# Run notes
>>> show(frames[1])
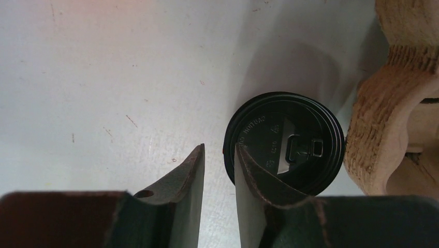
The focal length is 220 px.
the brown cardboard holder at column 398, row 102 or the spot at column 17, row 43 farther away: The spot at column 17, row 43.
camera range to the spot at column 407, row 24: 12.4 centimeters.
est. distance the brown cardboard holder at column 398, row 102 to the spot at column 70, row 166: 29.3 centimeters.
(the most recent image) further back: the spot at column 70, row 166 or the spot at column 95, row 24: The spot at column 70, row 166.
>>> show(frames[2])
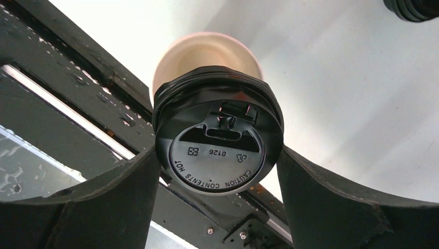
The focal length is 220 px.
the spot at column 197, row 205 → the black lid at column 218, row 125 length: 24.6 centimeters.
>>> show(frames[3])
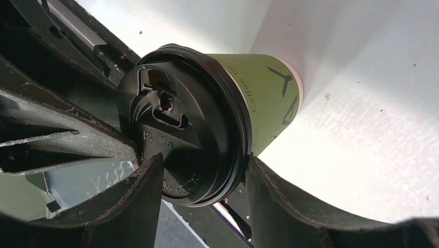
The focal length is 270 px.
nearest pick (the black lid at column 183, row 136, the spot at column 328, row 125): The black lid at column 183, row 136.
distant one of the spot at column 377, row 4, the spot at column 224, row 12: The spot at column 224, row 12.
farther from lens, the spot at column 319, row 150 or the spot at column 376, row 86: The spot at column 319, row 150.
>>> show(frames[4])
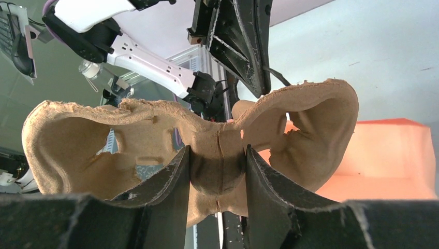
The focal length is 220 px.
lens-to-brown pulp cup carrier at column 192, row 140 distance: 12.8 centimeters.
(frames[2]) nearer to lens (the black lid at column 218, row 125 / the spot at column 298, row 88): The black lid at column 218, row 125.
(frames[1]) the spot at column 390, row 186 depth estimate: 15.3 centimeters.
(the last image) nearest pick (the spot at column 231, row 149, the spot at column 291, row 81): The spot at column 231, row 149.
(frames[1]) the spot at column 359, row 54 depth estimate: 18.5 centimeters.
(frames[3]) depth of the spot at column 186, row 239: 36.9 centimeters.
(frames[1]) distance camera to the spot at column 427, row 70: 11.9 centimeters.
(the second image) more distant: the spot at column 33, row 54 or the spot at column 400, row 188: The spot at column 400, row 188.
